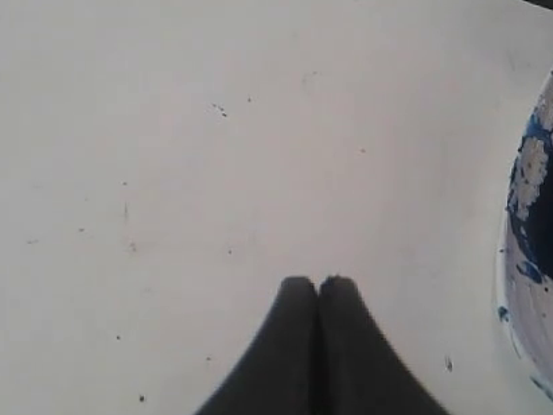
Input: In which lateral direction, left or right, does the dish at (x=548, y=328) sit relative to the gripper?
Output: Right.
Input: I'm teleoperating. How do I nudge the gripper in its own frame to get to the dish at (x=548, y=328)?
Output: 9.2cm to the right; 8.6cm down; 12.0cm forward.
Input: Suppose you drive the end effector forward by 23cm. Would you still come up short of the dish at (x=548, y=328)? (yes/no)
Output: No.
